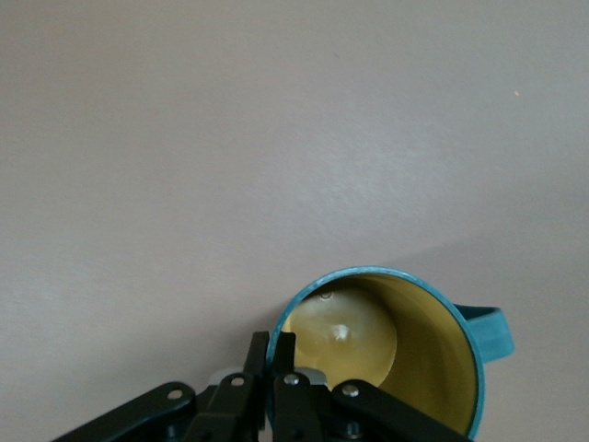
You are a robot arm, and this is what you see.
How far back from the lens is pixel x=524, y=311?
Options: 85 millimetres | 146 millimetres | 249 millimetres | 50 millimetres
249 millimetres
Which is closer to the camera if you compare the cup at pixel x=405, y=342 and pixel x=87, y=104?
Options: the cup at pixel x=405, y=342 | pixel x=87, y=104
the cup at pixel x=405, y=342
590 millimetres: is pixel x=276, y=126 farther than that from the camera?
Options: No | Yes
No
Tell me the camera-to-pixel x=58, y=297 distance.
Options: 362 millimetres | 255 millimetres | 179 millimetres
255 millimetres
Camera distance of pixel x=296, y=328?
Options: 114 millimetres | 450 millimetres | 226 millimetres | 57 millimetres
226 millimetres
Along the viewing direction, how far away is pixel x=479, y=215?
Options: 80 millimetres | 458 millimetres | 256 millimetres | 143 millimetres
256 millimetres
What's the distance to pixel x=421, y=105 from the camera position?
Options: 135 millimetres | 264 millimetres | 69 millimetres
264 millimetres
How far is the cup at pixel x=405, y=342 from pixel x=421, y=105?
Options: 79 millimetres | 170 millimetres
170 millimetres
